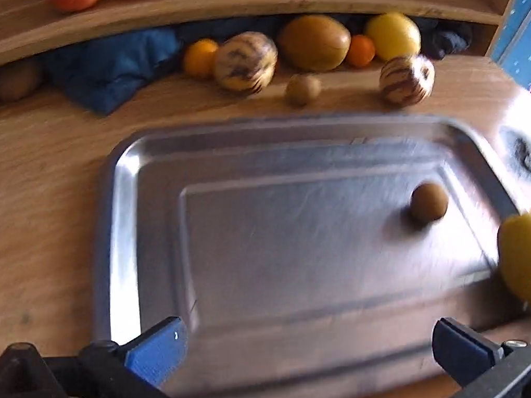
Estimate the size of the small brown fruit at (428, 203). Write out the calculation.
Physical size ≈ 3.0 cm
Edge pixels: (424, 224), (434, 182)
Size in pixels = sqrt((434 - 424)^2 + (224 - 182)^2) = 43 px
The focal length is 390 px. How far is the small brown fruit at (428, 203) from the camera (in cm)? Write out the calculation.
Distance from the camera = focal length * physical size / size in pixels = 390 * 3.0 / 43 = 27.2 cm
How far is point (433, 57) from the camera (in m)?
0.42
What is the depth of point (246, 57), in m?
0.28
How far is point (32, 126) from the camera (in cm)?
26.8
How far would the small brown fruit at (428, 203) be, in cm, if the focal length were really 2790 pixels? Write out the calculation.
Distance from the camera = focal length * physical size / size in pixels = 2790 * 3.0 / 43 = 194.7 cm
